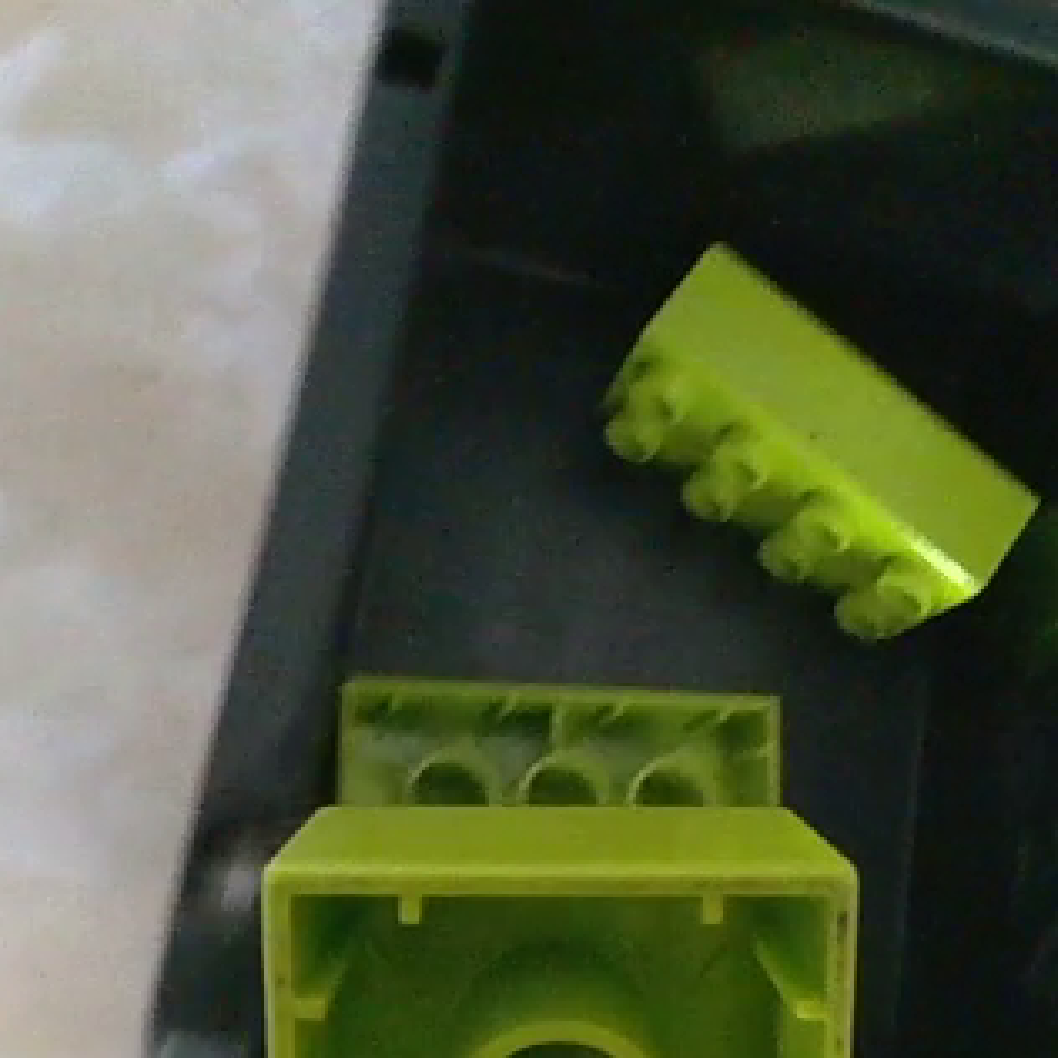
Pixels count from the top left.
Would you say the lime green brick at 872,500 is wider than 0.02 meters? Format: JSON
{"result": true}

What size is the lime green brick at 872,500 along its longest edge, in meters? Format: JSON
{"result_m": 0.06}

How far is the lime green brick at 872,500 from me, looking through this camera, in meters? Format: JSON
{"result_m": 0.20}

